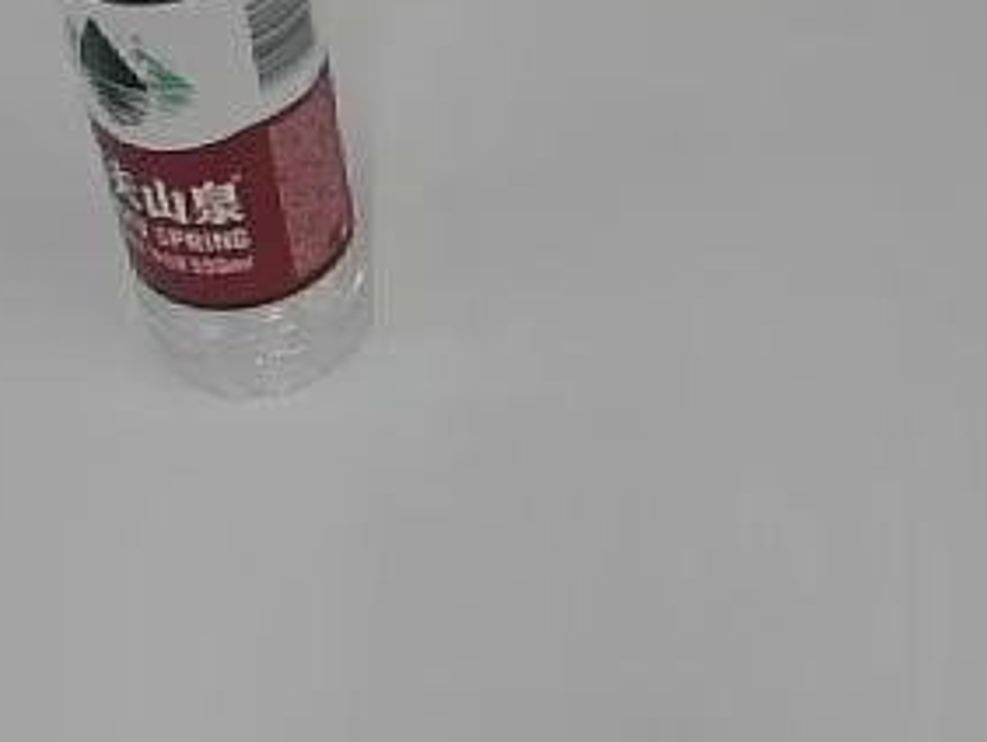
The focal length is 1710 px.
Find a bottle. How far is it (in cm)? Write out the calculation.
Pixel: (204, 134)
Edge pixels: (93, 133), (338, 94)
Apparent size = √((338 − 93)² + (133 − 94)²) = 248 px
True size ≈ 5.7 cm
Depth = focal length × true size / apparent size = 1710 × 5.7 / 248 = 39.3 cm
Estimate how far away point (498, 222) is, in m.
0.472
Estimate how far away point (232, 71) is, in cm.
37.1
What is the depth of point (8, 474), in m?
0.430
